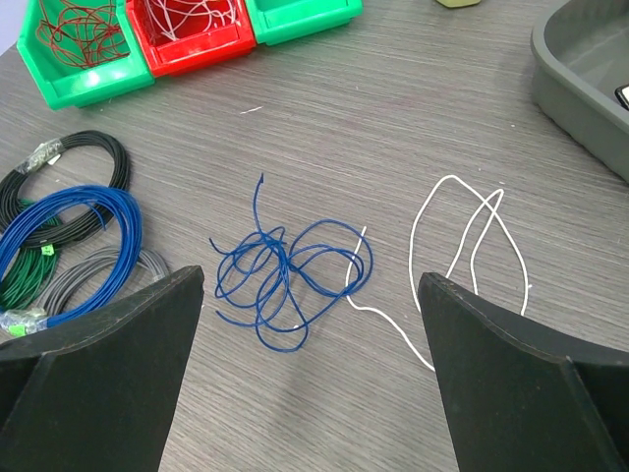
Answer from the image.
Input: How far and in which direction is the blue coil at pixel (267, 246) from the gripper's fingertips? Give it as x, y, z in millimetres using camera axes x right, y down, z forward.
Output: -37, -9, 165
